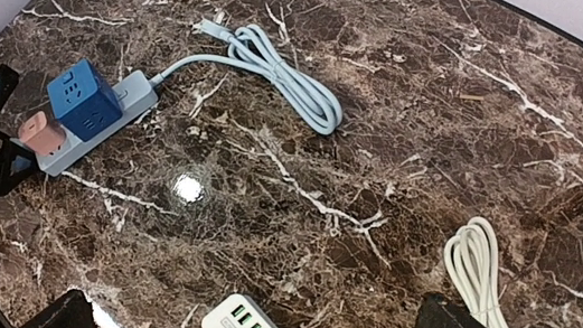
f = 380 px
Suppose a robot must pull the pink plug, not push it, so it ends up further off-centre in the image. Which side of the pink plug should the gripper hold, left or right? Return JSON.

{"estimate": "left"}

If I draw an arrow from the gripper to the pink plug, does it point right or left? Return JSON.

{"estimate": "left"}

